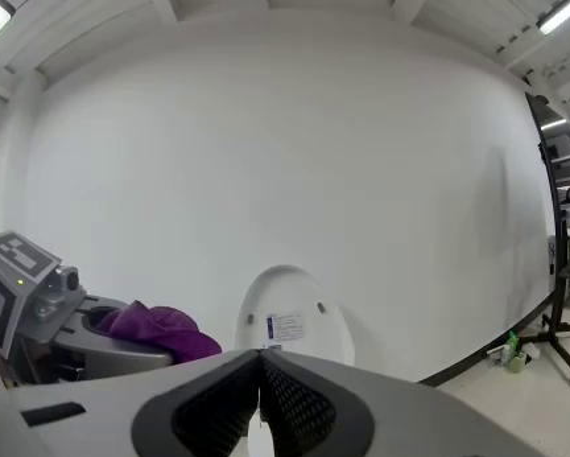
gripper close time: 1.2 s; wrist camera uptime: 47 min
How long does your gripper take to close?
My gripper takes 1.2 s to close.
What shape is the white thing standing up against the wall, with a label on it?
A rounded oval
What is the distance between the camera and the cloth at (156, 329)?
5.4 inches
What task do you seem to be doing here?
I seem to be working around a toilet with its lid up, perhaps to close it or clean it.
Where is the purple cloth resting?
It is draped on a grey device to the left of your gripper.
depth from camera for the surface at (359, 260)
35.8 inches
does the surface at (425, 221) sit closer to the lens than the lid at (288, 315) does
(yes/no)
No
